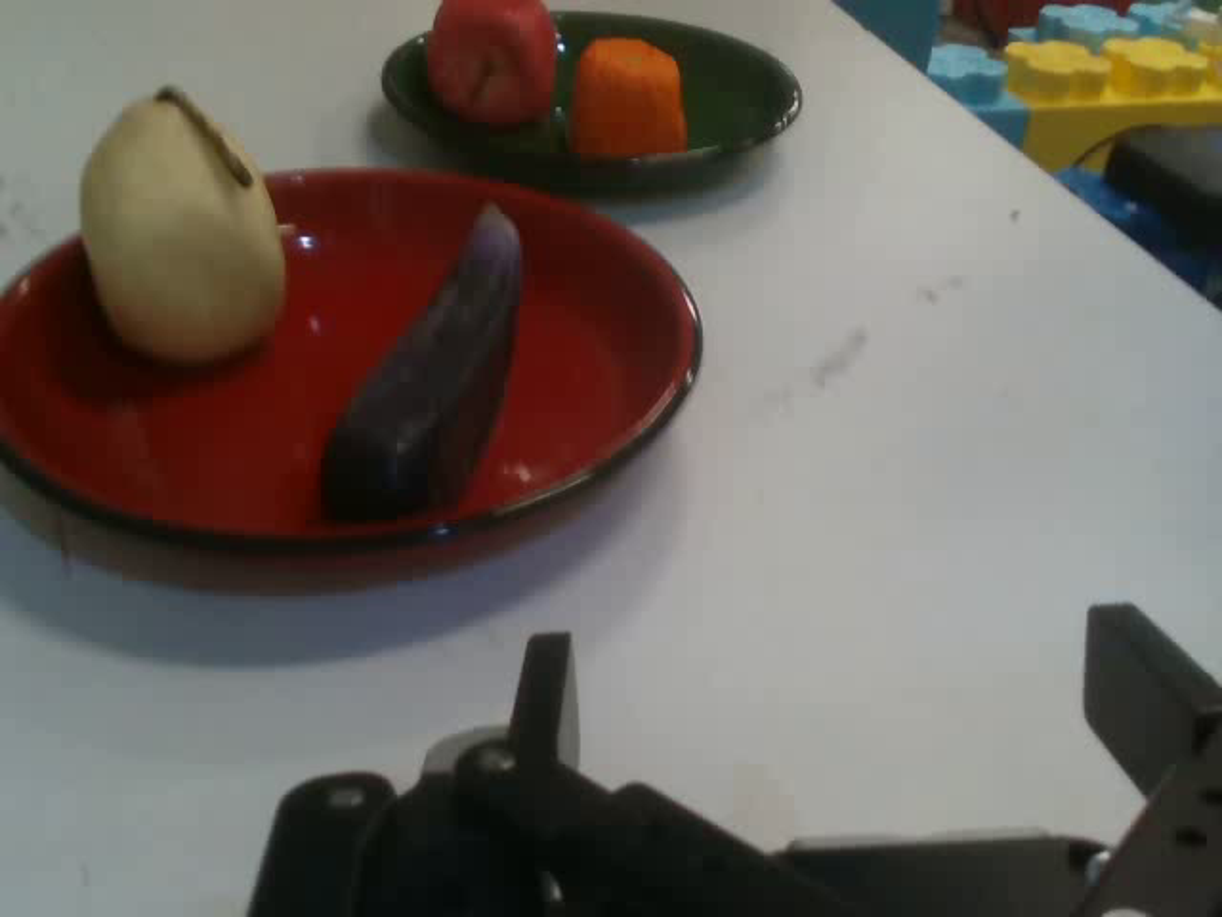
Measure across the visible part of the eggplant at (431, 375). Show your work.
Actual span: about 4.4 cm
Opposite edges: (393, 350), (496, 419)
Apparent span = sqrt((496 - 393)^2 + (419 - 350)^2) = 124 px
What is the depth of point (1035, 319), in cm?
50.2
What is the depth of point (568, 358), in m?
0.447
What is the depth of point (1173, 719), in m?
0.141
